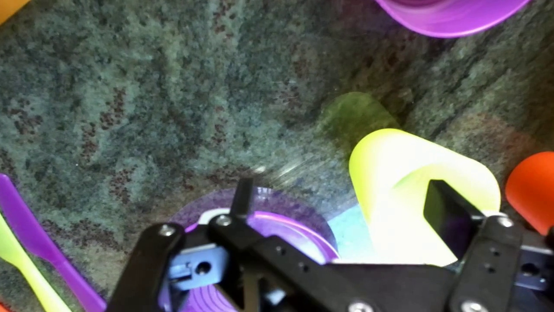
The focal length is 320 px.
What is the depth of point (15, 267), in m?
0.270
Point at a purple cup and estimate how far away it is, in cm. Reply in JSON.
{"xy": [443, 18], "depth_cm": 20.1}
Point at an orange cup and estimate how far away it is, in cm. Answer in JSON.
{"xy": [529, 184], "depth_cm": 25.3}
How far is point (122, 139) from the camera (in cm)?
23.6
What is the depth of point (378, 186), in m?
0.180
